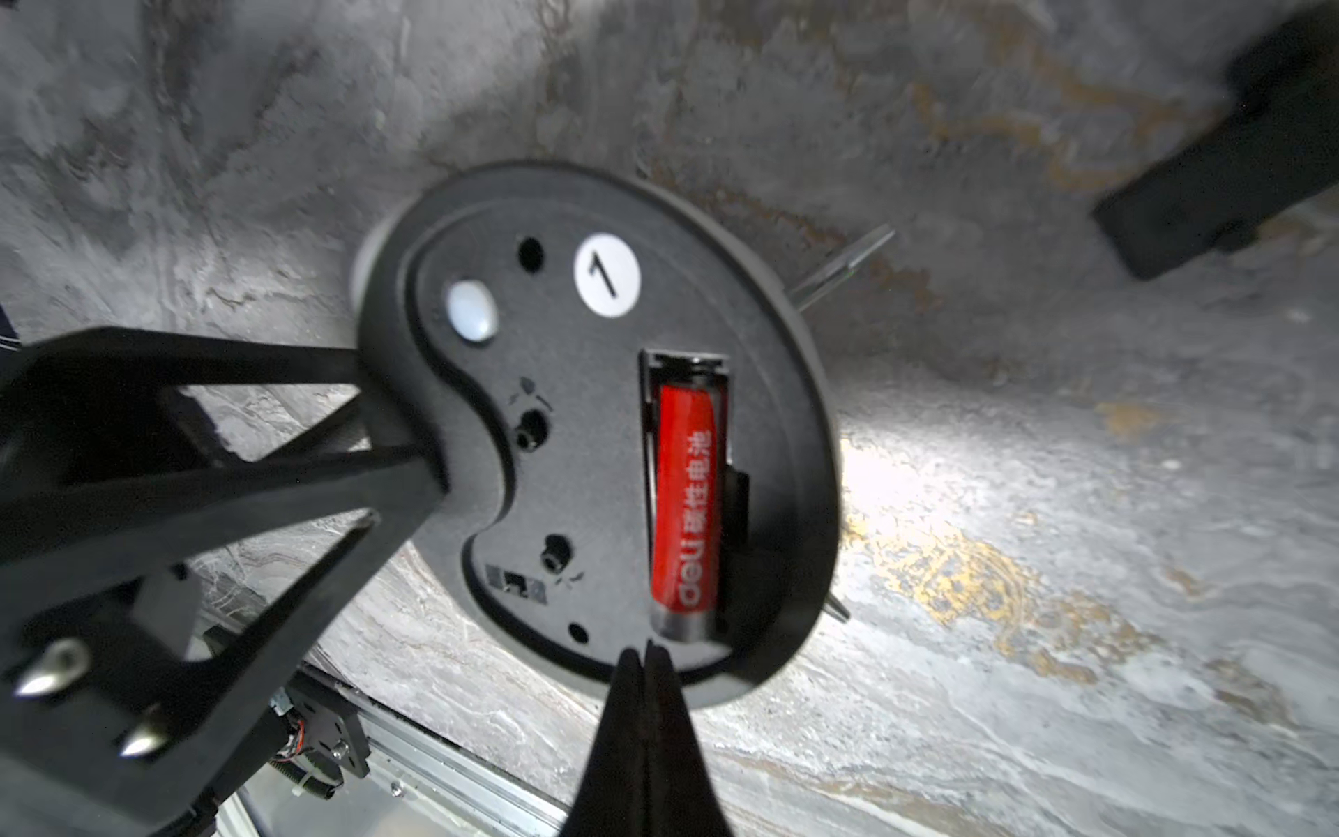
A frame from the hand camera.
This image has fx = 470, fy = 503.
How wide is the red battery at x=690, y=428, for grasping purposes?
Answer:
Probably around 13 mm.
